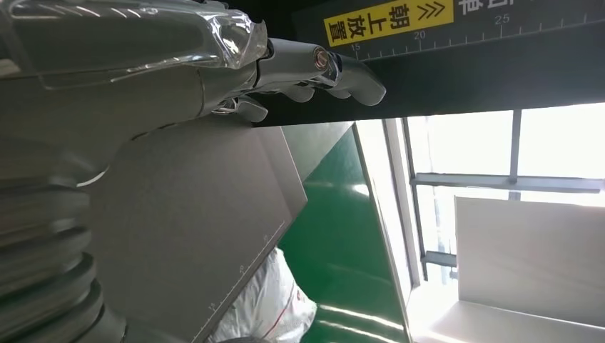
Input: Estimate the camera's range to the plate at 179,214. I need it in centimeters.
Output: around 26.6 centimeters
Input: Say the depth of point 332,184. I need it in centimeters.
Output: around 60.7 centimeters
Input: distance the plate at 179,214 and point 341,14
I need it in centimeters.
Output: around 20.9 centimeters
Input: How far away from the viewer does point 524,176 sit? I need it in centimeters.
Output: around 234.9 centimeters
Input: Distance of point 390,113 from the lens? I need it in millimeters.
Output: around 257 millimeters
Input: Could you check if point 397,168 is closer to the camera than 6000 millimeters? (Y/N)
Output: Y
